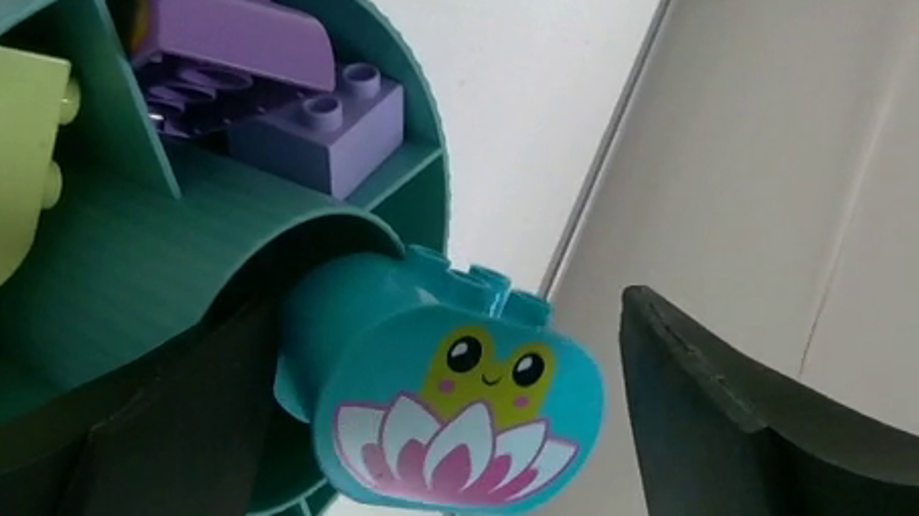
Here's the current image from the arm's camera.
Prompt: How far should you strafe to line up with the oval blue lego located at x=438, y=389?
Response: 0.1 cm left

Prompt: Estimate the distance between the camera and the oval blue lego located at x=438, y=389.
Response: about 12.9 cm

